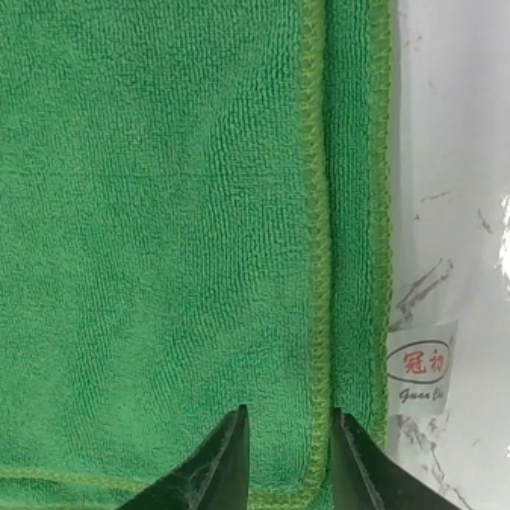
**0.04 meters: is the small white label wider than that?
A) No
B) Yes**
A

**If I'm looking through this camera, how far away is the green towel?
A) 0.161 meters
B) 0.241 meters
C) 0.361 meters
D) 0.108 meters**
A

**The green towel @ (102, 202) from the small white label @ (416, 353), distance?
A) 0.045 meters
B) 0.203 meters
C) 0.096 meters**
C

